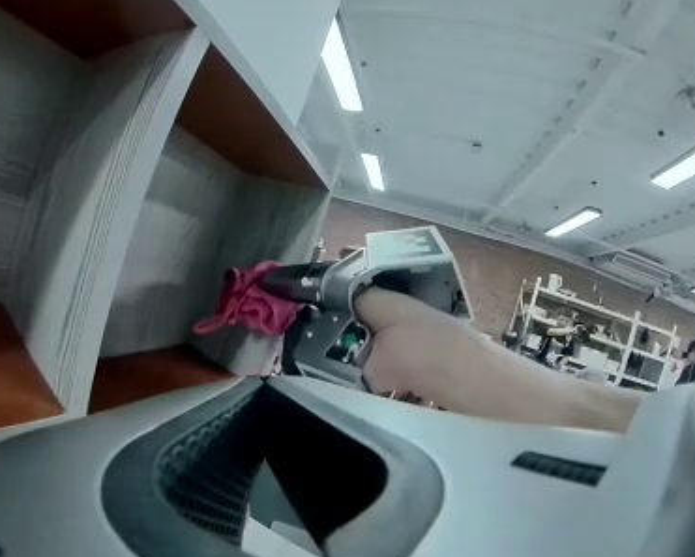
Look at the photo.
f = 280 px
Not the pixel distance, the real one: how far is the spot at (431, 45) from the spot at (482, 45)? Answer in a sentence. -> The real-world distance between the spot at (431, 45) and the spot at (482, 45) is approximately 36.8 centimeters.
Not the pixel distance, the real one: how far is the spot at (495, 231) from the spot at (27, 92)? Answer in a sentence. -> The real-world distance between the spot at (495, 231) and the spot at (27, 92) is approximately 566.1 centimeters.
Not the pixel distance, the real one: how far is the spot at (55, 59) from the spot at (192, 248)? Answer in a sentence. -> The real-world distance between the spot at (55, 59) and the spot at (192, 248) is approximately 25.3 centimeters.
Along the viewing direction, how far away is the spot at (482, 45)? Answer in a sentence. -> From where the picture was taken, the spot at (482, 45) is about 160.5 centimeters away.
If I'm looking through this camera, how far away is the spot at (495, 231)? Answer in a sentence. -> The spot at (495, 231) has a depth from the camera of 493.7 centimeters.
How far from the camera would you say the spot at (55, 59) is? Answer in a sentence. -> In this image, the depth of the spot at (55, 59) is roughly 9.2 centimeters.
